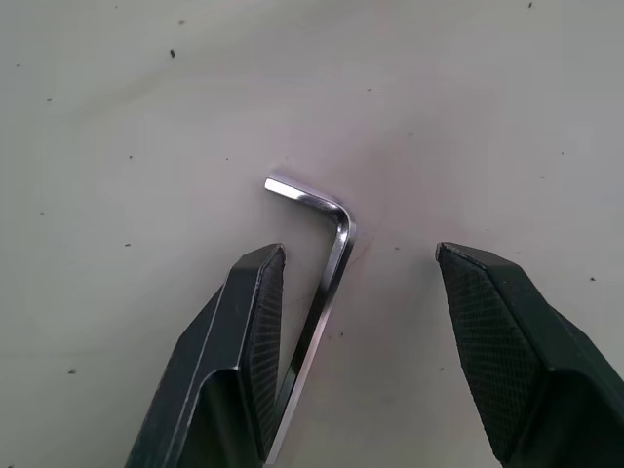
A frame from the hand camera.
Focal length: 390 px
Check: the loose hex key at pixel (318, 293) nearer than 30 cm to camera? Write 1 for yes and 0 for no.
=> 1
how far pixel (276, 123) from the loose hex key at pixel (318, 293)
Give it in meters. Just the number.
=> 0.050
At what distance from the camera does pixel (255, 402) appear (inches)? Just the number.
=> 2.6
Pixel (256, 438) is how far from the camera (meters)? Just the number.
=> 0.068
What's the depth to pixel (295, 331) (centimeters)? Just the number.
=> 10.4
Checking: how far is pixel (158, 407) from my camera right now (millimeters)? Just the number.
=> 56
